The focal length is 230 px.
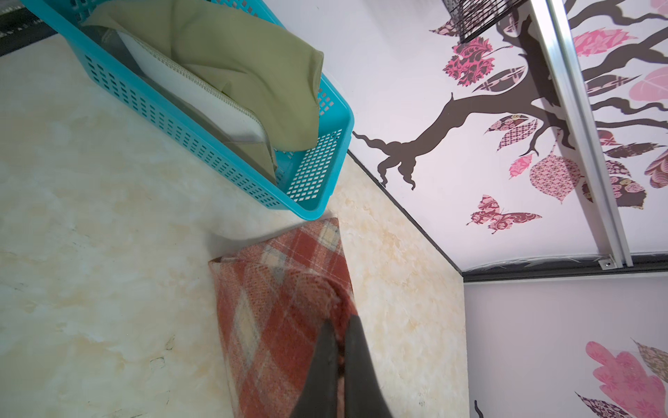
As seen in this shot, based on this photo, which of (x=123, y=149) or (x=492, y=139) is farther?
(x=492, y=139)

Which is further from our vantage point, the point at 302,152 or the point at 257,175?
the point at 302,152

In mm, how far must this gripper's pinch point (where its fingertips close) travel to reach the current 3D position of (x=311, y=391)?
35

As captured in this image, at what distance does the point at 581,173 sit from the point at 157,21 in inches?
33.02

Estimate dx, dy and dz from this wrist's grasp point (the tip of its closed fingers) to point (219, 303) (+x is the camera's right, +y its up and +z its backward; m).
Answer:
(-0.151, -0.074, -0.204)

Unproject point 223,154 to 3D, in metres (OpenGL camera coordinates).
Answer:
(-0.129, 0.047, -0.263)

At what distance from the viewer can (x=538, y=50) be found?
39.1 centimetres

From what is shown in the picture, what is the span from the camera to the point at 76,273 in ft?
0.77

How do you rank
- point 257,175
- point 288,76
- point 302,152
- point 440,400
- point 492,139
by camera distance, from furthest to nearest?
point 440,400 > point 492,139 > point 302,152 > point 288,76 > point 257,175

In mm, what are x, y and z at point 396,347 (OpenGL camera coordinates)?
(135, -317, -533)

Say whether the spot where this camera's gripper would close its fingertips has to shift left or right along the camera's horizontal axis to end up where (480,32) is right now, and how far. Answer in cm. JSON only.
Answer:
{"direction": "right", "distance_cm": 14.9}

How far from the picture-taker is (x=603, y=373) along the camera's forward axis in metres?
0.59

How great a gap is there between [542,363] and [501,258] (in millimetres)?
306

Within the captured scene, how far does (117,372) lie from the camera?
0.24 m

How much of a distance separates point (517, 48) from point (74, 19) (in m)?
0.61

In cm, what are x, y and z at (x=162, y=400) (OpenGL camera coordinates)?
(-19.1, -20.4, -25.3)

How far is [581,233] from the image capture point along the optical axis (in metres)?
0.66

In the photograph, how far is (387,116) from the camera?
1.827ft

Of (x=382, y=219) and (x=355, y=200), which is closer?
(x=355, y=200)

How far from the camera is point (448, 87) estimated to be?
0.48 metres

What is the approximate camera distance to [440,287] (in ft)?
2.48

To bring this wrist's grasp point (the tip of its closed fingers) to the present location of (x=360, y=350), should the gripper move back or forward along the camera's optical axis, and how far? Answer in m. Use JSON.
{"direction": "back", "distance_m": 0.021}

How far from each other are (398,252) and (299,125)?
16.27 inches

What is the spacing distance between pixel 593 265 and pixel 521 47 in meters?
0.70

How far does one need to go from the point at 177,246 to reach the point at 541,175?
30.00 inches

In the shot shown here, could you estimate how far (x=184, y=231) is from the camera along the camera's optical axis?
0.31 m

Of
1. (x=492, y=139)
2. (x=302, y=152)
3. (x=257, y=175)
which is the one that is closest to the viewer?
(x=257, y=175)
